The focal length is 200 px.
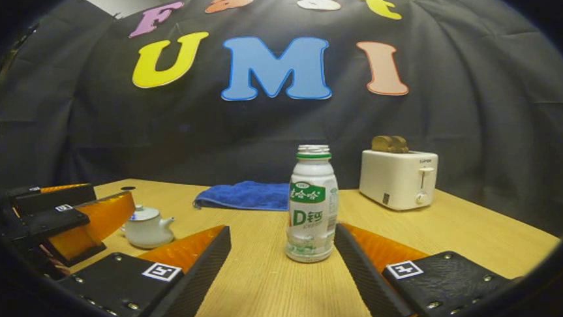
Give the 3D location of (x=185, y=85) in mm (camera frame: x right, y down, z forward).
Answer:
(-337, -300, 598)

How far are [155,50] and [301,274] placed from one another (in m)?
0.95

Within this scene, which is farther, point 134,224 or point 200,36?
point 200,36

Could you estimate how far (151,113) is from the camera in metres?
0.62

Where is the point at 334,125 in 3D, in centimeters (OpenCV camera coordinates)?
(17.4, -12.1, 61.8)

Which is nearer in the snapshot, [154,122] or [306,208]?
[306,208]

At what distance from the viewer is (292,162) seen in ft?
2.09

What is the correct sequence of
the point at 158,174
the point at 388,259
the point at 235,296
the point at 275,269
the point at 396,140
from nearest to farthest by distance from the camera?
the point at 388,259 < the point at 235,296 < the point at 275,269 < the point at 396,140 < the point at 158,174

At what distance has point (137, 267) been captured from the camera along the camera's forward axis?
0.06m

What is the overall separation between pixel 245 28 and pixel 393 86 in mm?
595

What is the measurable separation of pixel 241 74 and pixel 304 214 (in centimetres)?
56.1

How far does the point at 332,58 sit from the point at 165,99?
0.63 metres

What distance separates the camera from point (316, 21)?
1.820 feet

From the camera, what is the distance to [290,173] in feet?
2.10

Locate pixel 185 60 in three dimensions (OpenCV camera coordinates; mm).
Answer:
(-346, -419, 574)

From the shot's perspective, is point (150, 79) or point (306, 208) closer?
point (306, 208)

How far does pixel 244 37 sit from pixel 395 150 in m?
0.65

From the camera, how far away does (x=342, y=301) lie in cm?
14.7

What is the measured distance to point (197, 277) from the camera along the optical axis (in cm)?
7.3

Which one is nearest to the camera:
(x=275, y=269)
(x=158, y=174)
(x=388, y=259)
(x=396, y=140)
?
(x=388, y=259)

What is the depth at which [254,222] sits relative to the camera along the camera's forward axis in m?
0.37

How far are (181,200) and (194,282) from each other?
1.529 feet

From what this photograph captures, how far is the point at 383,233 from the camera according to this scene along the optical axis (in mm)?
302
